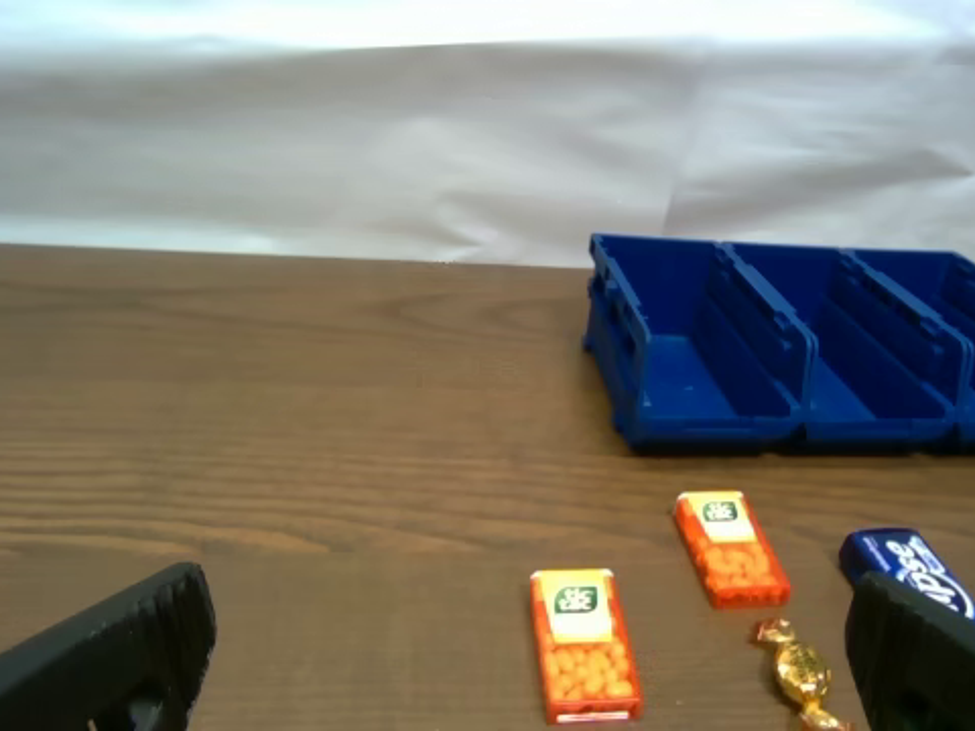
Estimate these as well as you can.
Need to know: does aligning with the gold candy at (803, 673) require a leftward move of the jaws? no
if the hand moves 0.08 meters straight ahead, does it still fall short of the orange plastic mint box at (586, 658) yes
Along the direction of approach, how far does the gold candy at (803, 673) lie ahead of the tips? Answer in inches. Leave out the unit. 4.6
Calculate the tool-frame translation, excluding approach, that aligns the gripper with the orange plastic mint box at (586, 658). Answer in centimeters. 2.1 to the right, 14.9 down
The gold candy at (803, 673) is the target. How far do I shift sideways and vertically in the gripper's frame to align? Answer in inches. 4.3 to the right, 6.1 down
